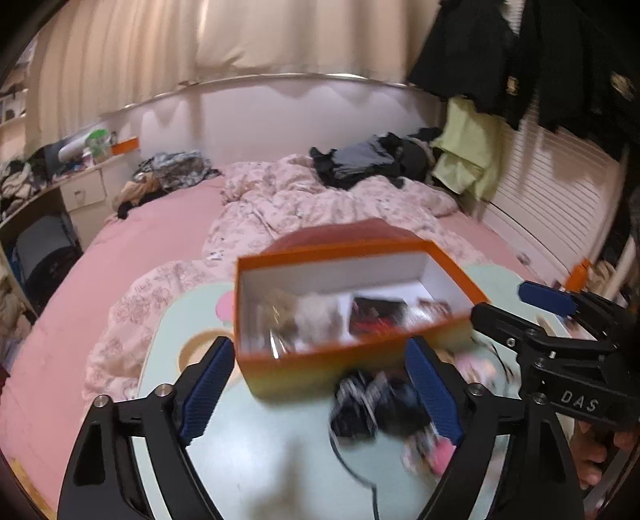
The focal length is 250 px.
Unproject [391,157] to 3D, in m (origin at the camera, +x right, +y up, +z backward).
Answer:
(0.348, 0.557, -1.072)

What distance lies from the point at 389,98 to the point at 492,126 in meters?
0.629

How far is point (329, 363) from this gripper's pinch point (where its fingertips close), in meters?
0.060

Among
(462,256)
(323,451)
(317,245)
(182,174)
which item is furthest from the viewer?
(182,174)

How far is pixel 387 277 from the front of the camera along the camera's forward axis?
0.313 metres

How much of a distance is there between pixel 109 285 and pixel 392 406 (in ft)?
2.529

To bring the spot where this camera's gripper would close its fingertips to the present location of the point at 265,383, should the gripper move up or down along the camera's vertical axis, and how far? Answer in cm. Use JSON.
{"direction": "down", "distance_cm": 5.5}

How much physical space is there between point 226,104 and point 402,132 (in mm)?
1012

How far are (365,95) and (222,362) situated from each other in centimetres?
145.4

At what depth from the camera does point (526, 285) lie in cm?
15.3

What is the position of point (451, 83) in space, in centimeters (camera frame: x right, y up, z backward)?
(57.8, 83.1, -73.0)

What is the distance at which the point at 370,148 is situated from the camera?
1.097 m

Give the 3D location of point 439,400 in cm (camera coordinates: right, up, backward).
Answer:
(4.2, -4.6, -7.1)

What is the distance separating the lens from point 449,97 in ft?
2.701

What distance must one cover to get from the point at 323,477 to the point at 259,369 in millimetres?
100

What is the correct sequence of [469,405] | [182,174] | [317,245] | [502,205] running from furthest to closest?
[182,174]
[502,205]
[317,245]
[469,405]

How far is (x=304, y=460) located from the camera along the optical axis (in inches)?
5.91

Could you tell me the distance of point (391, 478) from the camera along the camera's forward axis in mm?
136

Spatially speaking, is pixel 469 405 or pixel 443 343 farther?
pixel 443 343

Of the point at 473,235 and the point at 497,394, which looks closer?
the point at 497,394

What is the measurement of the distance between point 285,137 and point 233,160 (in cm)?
32.1

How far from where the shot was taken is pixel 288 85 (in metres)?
1.023

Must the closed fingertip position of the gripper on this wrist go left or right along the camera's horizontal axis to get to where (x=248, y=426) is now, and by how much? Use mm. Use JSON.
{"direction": "left", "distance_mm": 59}

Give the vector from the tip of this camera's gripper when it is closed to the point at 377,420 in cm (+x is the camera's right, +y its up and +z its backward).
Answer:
(4.4, -7.8, -2.9)

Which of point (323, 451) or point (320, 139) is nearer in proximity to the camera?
point (323, 451)

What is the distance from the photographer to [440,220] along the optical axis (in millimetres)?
935

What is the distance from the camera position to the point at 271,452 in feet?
0.506
